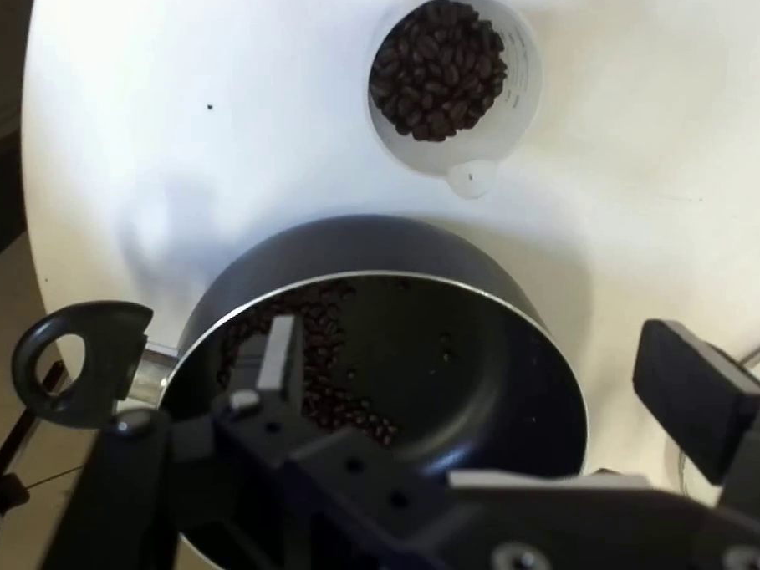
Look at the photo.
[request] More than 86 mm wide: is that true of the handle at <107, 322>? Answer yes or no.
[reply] no
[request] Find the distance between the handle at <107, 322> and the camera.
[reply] 304 mm
